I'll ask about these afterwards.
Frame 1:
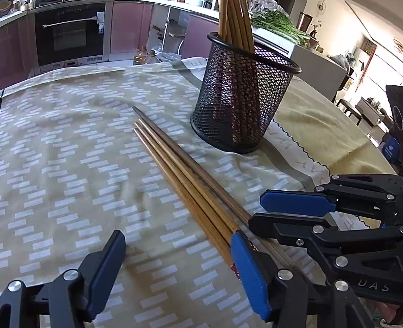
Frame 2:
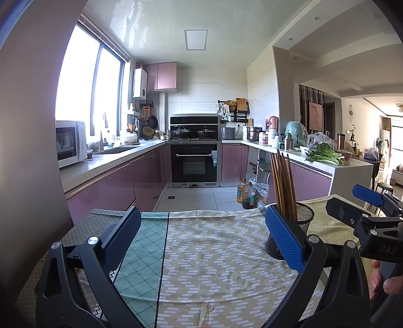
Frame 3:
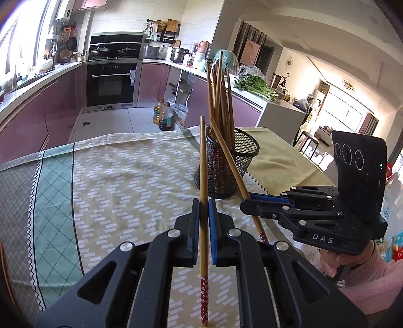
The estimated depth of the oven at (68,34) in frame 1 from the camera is 149.4 cm.
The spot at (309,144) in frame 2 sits 110.7 cm from the camera.
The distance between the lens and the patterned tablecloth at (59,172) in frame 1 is 13.5 cm.
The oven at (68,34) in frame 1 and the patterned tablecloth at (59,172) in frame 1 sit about 228.3 cm from each other.
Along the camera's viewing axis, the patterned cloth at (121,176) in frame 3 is 23.8 cm out.
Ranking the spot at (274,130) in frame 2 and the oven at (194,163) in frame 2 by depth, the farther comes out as the oven at (194,163) in frame 2.
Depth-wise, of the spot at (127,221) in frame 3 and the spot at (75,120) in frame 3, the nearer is the spot at (127,221) in frame 3.
